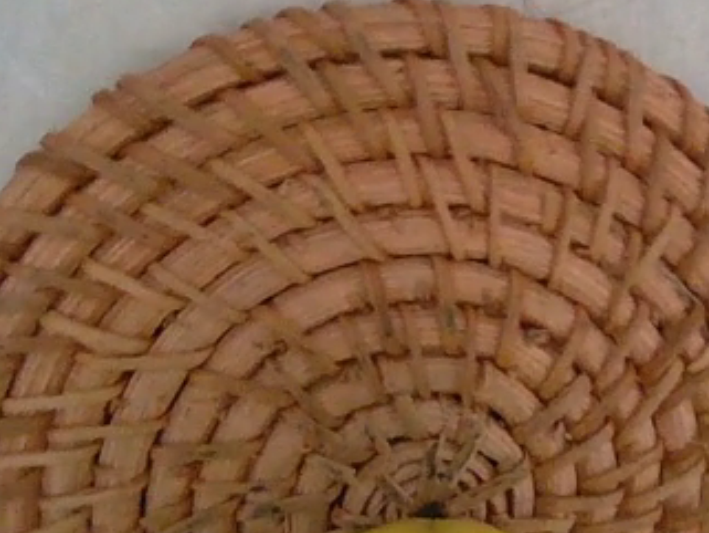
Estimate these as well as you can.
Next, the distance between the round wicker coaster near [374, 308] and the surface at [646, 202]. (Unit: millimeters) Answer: 30 millimeters.
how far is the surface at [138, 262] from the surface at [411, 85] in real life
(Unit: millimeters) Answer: 31 millimeters.
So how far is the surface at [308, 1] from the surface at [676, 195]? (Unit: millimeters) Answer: 43 millimeters.
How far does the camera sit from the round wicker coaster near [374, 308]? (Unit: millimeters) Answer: 86 millimeters.
